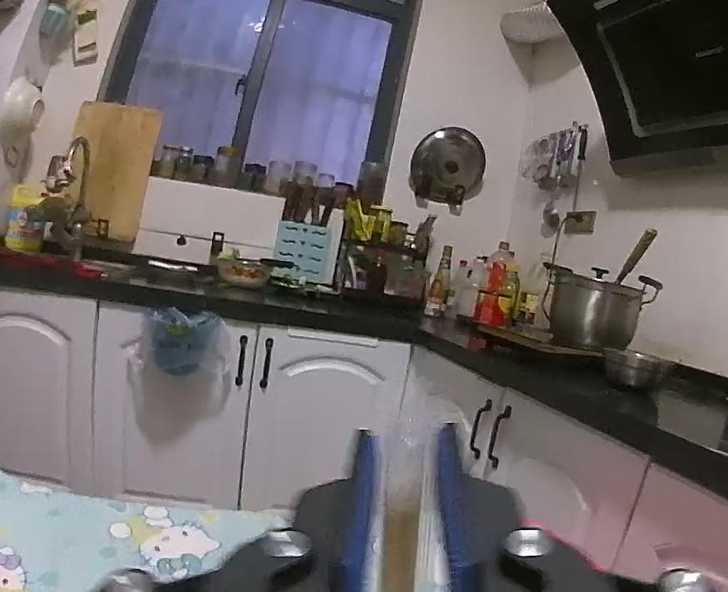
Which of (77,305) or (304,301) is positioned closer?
(77,305)

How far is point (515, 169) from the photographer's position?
77.41 inches

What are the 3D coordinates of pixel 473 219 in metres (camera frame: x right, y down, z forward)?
(0.423, -0.303, 1.943)

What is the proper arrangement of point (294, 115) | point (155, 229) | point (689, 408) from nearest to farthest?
point (689, 408) < point (155, 229) < point (294, 115)

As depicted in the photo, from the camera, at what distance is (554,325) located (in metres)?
1.12

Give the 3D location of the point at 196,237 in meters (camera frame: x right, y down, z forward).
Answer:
(-0.579, -0.206, 1.685)

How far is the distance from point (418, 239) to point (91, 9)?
1.52 meters

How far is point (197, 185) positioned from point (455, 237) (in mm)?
966

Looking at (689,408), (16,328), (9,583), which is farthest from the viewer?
(16,328)

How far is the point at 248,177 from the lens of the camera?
5.830ft

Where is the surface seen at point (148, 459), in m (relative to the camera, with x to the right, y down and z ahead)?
(-0.563, 0.411, 1.182)

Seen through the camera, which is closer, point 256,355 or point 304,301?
point 256,355

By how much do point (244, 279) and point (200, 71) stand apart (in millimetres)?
897

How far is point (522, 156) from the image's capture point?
1.94 meters

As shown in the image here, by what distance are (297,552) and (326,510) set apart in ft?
0.05

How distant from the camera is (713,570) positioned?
0.42 m

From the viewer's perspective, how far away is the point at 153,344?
3.642 feet

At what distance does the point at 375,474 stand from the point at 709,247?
131.3 centimetres

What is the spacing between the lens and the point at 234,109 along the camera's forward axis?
181.2 cm

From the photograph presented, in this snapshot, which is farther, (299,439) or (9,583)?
(299,439)

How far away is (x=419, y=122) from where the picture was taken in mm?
1869

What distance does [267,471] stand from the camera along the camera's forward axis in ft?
4.17

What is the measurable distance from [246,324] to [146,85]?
1.15 meters
